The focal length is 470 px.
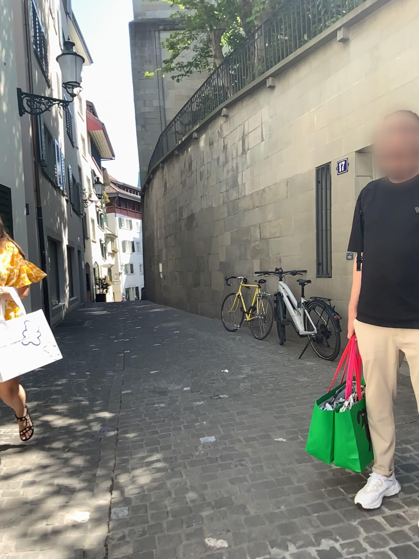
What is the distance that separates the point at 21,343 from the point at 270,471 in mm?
1722

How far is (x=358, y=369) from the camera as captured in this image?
7.89 feet

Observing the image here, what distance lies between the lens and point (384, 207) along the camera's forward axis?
212 centimetres

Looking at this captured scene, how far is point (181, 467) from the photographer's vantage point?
2.93m

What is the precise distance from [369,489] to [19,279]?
95.3 inches

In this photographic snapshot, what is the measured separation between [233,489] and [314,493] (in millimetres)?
437

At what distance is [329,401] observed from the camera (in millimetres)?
2414

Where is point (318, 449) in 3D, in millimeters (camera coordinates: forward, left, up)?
(2383, -549, -872)

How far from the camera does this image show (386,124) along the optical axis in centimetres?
205

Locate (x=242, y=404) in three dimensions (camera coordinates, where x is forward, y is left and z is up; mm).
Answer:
(4082, -277, -1095)

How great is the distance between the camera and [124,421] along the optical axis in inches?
152

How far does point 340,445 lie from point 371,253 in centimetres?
96

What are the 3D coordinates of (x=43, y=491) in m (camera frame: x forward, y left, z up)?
(2.69, 0.96, -1.22)

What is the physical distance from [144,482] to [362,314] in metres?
1.61

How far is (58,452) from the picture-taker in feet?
10.8

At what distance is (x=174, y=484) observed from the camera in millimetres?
2699

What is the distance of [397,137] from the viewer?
6.59 ft
